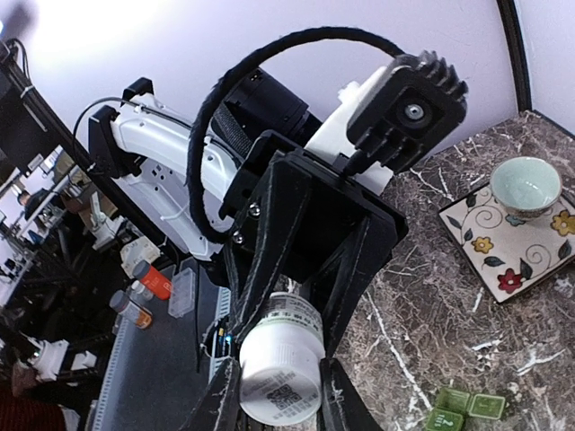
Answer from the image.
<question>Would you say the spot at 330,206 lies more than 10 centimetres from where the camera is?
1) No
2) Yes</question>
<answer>2)</answer>
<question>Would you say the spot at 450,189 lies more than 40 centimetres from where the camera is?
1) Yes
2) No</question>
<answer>1)</answer>
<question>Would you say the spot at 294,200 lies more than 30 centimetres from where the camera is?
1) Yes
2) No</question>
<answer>2)</answer>
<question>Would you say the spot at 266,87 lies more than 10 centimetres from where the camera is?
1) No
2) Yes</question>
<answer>2)</answer>
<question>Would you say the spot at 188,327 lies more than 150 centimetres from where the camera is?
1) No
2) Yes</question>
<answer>1)</answer>
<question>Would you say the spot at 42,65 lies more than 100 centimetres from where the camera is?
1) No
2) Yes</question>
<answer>1)</answer>
